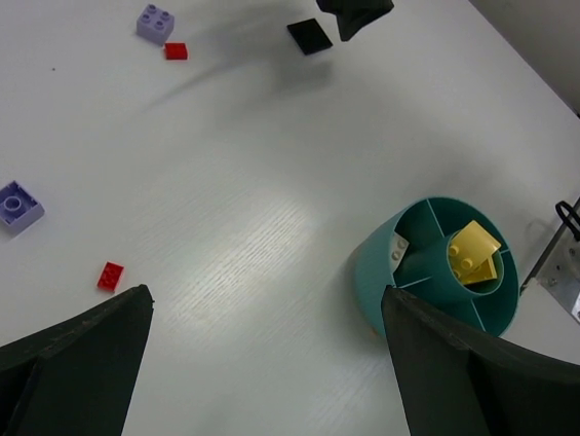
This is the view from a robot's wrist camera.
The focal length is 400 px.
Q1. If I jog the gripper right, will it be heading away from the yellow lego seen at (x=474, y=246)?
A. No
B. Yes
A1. A. No

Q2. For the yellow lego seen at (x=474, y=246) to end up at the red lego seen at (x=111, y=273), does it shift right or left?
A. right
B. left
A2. B. left

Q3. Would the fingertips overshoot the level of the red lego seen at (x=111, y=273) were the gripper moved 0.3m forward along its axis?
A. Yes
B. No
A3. A. Yes

